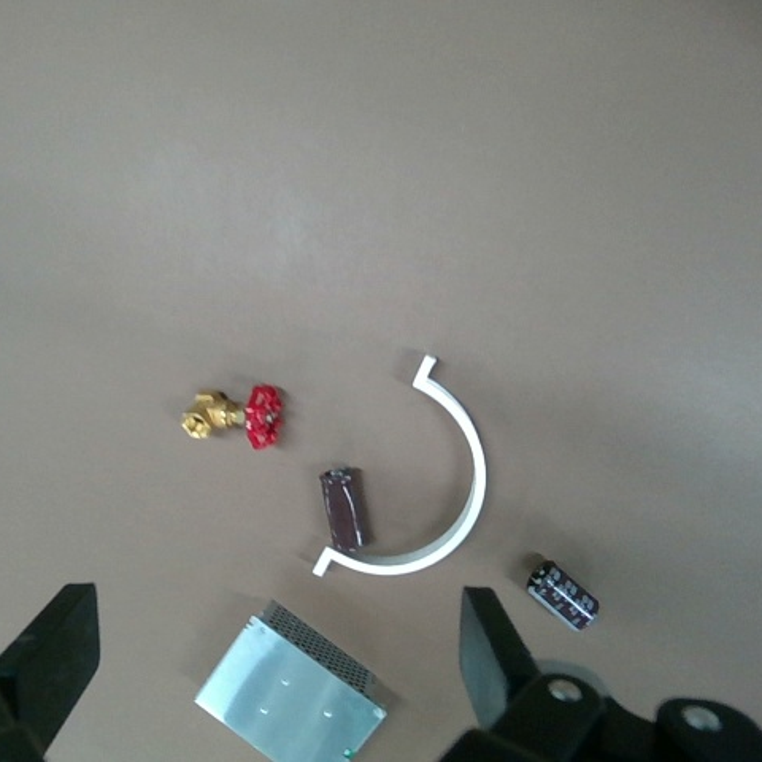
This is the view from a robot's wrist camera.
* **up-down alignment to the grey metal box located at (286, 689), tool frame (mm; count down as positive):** 211
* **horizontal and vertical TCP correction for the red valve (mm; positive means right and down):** (-30, -22)
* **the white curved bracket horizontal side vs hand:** right
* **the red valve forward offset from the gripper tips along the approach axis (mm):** 315
